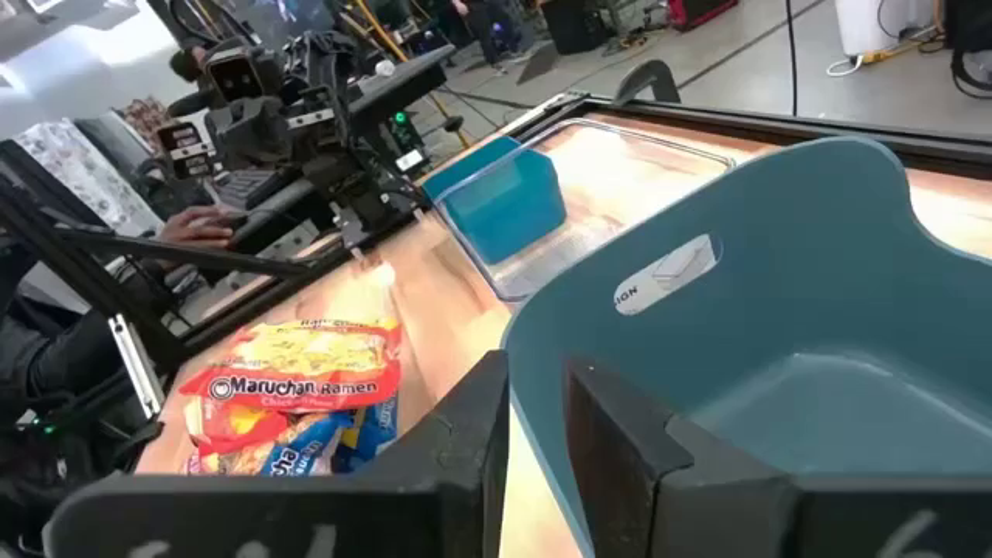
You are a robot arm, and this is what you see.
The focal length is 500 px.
<question>how far is the packet @ column 312, row 365 in front of gripper along the direction its pointing</question>
<answer>188 millimeters</answer>
<question>Sideways, where's the packet @ column 312, row 365 compared to the fingertips?</question>
<answer>left: 128 millimeters</answer>
